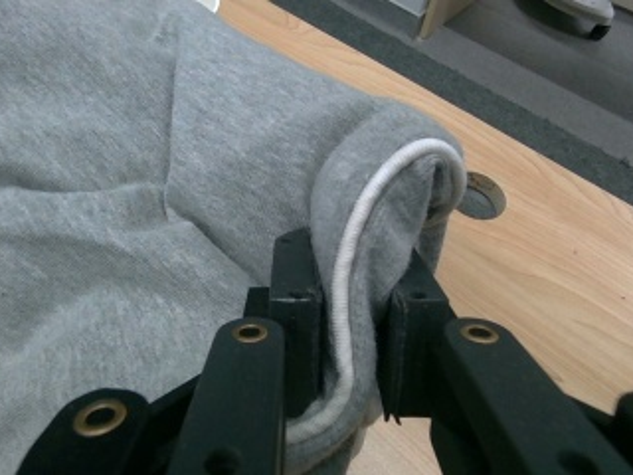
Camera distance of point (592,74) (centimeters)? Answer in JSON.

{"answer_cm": 150}

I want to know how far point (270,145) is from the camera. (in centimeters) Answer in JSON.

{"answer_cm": 10}

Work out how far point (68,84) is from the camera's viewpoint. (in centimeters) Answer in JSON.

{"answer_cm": 12}

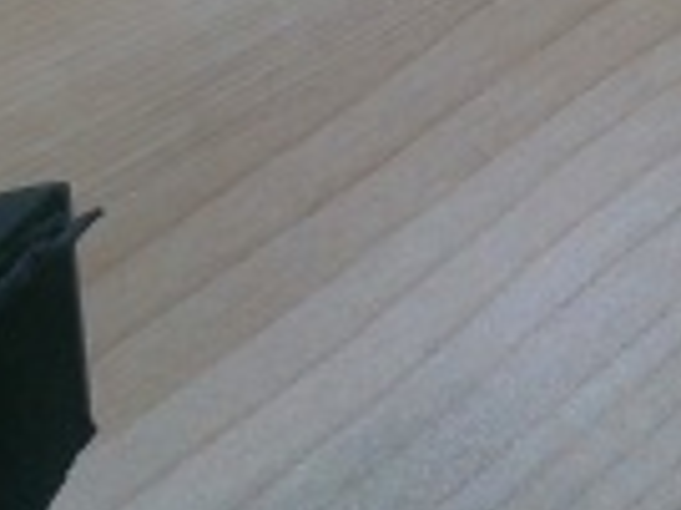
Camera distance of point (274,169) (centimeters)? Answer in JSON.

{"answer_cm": 17}

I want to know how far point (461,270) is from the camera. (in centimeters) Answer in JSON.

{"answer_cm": 16}

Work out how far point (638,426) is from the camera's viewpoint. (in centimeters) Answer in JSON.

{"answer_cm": 15}

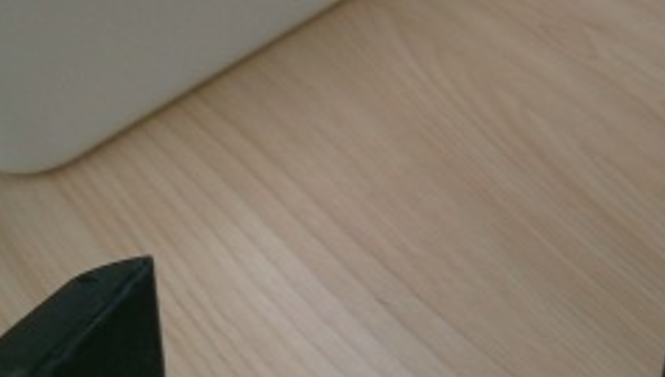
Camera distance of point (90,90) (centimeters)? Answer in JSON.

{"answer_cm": 25}

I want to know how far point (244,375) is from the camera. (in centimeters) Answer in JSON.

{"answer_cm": 20}

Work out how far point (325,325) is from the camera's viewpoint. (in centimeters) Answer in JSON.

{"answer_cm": 21}

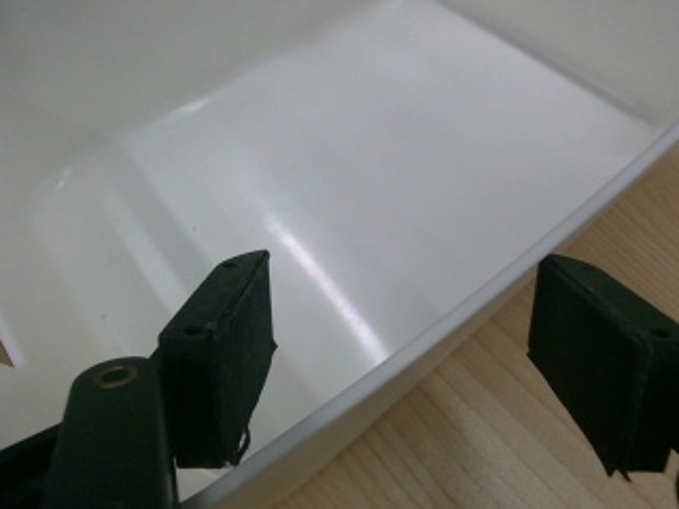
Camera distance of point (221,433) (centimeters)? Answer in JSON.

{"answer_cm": 7}

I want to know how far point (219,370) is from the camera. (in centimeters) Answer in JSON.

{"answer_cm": 7}

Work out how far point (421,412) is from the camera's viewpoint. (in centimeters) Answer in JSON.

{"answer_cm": 16}

